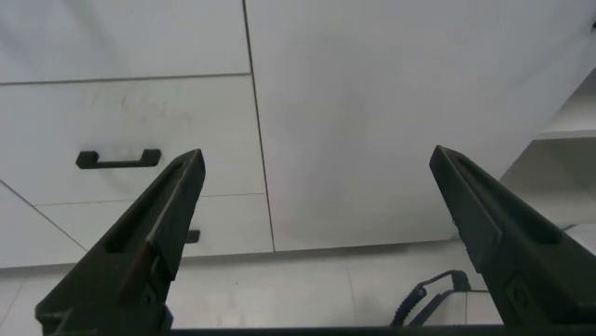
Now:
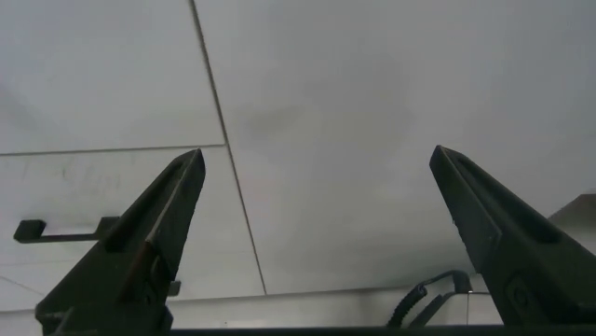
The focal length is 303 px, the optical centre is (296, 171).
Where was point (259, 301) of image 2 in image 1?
[268, 263]
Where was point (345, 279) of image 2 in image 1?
[346, 232]
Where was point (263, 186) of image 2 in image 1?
[278, 117]
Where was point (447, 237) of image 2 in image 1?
[435, 183]
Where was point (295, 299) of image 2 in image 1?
[301, 260]
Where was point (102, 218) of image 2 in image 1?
[145, 150]
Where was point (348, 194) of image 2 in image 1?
[348, 129]
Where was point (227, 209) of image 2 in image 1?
[248, 142]
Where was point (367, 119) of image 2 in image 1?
[361, 52]
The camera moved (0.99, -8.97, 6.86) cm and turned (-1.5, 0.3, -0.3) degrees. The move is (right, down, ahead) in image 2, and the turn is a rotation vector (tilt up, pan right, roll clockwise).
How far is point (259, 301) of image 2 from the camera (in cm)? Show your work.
Same point in image 1: (268, 263)
Lens distortion: small
With the camera's turn undone = (268, 263) rotated by (1.5, -0.3, 0.3) degrees = (266, 254)
Disparity in y = 254 - 301 = -47 px
Pixels from centre = 254 - 171 = 83 px
Depth = (focal length * move down - pixels from centre * move ahead) / disparity = (303 * (-8.97) - 83 * 6.86) / (-47) = (-2717.91 - 569.38) / (-47) = -3287.29 / (-47) = 69.9 cm
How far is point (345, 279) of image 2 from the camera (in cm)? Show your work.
Same point in image 1: (346, 232)
Lens distortion: small
With the camera's turn undone = (346, 232) rotated by (1.5, -0.3, 0.3) degrees = (344, 224)
Disparity in y = 224 - 279 = -55 px
Pixels from centre = 224 - 171 = 53 px
Depth = (focal length * move down - pixels from centre * move ahead) / disparity = (303 * (-8.97) - 53 * 6.86) / (-55) = (-2717.91 - 363.58) / (-55) = -3081.49 / (-55) = 56.0 cm
